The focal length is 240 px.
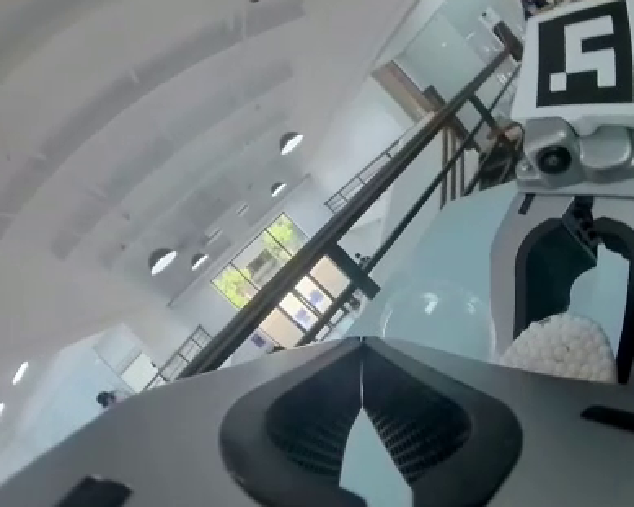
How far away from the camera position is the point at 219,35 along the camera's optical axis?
2.603 metres

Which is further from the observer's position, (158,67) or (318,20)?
(318,20)

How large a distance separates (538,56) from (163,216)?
633.3 centimetres

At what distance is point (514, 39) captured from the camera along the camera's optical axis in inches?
57.80

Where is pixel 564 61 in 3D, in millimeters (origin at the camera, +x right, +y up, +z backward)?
(114, 87, -57)

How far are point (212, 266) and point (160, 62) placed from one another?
492.3 cm

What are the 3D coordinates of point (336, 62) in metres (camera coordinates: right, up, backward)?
(0.266, 3.690, -3.926)

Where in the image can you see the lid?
(432, 315)

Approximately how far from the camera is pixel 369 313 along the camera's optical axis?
2.560ft

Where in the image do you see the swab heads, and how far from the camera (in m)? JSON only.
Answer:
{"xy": [561, 348], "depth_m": 0.067}

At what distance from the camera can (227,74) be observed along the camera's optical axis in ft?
11.083

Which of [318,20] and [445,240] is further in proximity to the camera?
[318,20]

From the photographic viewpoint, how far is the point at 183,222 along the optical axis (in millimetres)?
5694

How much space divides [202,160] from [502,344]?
18.689 feet

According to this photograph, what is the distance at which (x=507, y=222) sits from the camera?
0.404ft

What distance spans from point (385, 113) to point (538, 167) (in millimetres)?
5145

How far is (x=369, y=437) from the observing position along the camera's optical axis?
0.409 m

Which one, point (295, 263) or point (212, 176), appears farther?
point (212, 176)

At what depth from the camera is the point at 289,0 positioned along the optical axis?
8.769 feet
